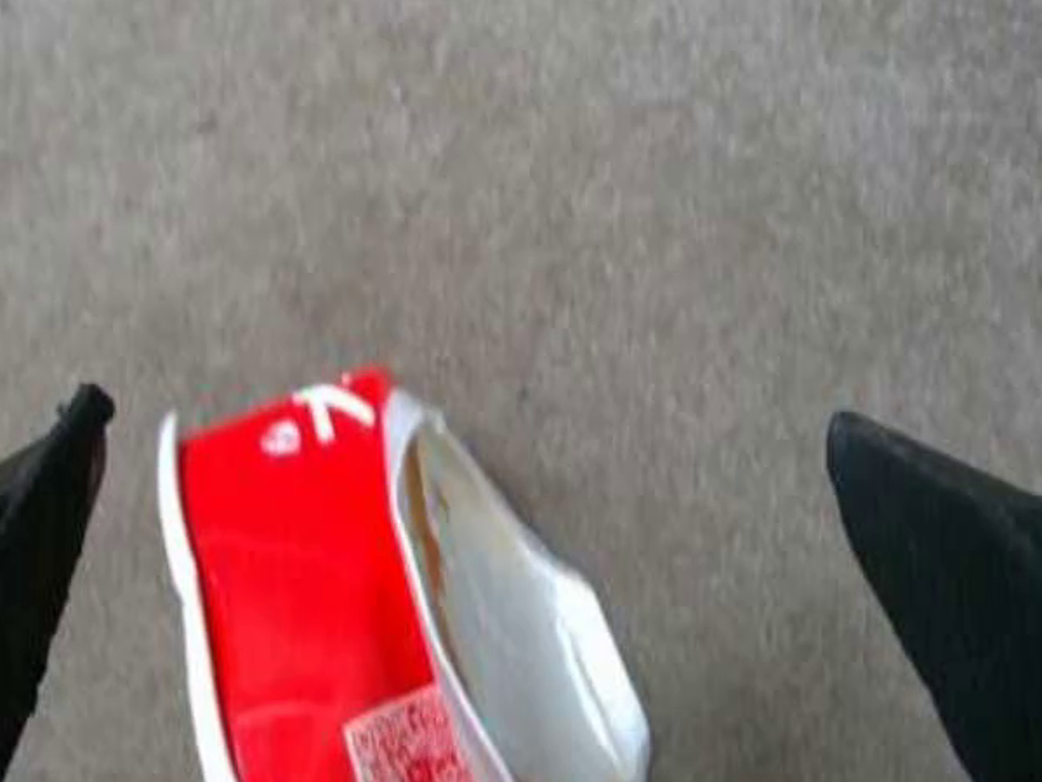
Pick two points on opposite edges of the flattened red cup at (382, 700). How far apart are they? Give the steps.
True size ≈ 9.4 cm
Opposite edges: (194, 731), (621, 662)
Apparent size = √((621 − 194)² + (731 − 662)²) = 433 px
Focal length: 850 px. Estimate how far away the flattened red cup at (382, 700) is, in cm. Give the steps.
Distance from the camera = focal length × true size ÷ apparent size = 850 × 9.4 ÷ 433 = 18.5 cm
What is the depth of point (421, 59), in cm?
26.3
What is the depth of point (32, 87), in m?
0.26
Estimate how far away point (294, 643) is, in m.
0.17
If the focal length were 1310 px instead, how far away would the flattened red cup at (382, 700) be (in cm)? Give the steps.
Distance from the camera = focal length × true size ÷ apparent size = 1310 × 9.4 ÷ 433 = 28.4 cm
